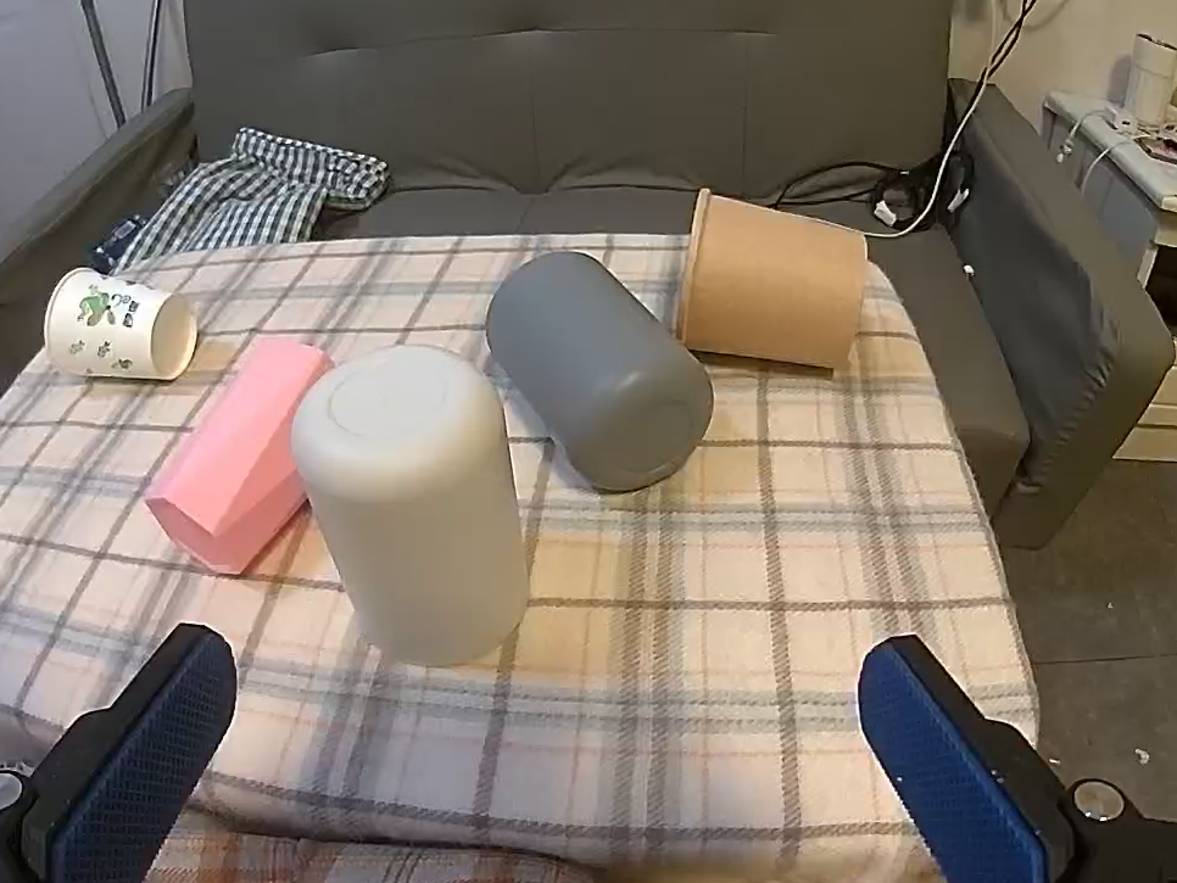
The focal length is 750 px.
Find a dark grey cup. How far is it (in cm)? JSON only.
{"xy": [628, 404], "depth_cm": 29.2}
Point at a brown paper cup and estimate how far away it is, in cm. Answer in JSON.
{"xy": [770, 283], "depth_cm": 34.3}
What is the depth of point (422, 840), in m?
0.222
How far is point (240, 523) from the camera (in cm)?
28.5
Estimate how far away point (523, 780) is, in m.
0.232
